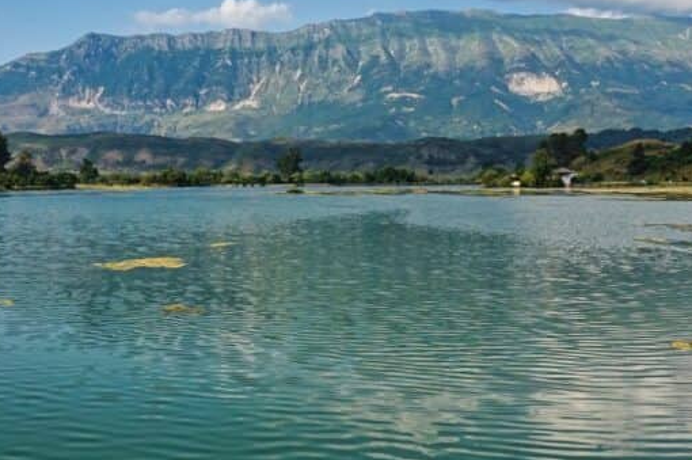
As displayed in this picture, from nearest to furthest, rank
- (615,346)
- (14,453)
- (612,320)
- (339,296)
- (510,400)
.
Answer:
(14,453) < (510,400) < (615,346) < (612,320) < (339,296)

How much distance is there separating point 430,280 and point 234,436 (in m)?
44.8

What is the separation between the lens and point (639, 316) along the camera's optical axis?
54.2 m

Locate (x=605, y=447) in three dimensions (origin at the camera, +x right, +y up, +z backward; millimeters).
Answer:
(8646, -7174, -28670)

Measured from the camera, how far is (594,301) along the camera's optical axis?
60402 mm

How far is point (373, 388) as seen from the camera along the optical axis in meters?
36.2

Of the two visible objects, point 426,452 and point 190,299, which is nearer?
point 426,452

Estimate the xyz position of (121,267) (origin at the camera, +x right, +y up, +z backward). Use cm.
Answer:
(-2154, -360, -8054)

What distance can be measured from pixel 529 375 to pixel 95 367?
794 inches

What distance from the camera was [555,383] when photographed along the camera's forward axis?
1454 inches

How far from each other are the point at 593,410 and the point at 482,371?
716cm

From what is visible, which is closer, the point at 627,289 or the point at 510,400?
the point at 510,400

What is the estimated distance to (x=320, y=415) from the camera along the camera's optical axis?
106 feet

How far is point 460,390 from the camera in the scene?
118 feet

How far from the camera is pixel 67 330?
162 ft

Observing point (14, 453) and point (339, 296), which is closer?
point (14, 453)

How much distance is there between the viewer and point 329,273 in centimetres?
7763

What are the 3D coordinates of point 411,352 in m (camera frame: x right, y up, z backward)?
(3.36, -6.19, -43.49)

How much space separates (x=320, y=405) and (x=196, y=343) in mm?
13692

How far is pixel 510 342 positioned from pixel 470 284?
2470cm

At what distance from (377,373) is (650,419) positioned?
12082 millimetres

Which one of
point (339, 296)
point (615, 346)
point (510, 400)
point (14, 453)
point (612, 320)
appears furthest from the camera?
point (339, 296)

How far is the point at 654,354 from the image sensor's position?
4272cm
